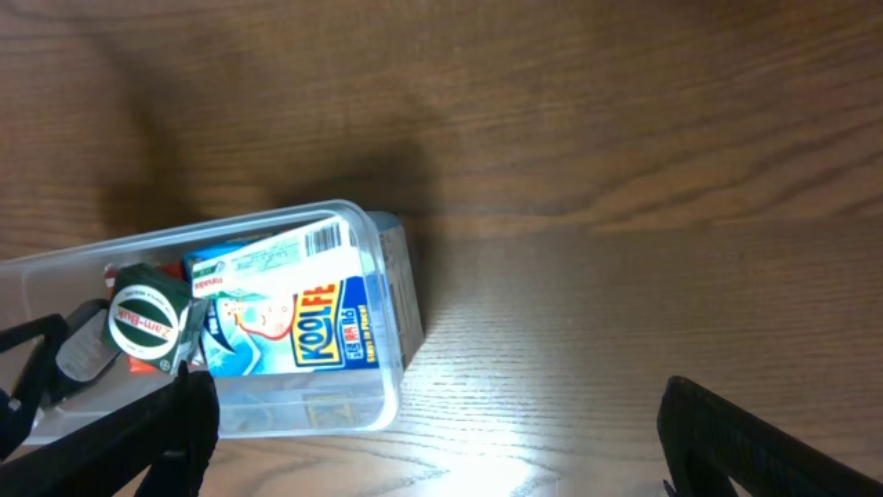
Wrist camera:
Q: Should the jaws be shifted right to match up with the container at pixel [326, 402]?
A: no
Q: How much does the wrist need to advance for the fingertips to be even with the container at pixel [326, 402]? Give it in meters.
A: 0.170 m
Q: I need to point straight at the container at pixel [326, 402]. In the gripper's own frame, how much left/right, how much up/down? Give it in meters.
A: 0.080 m to the left / 0.161 m down
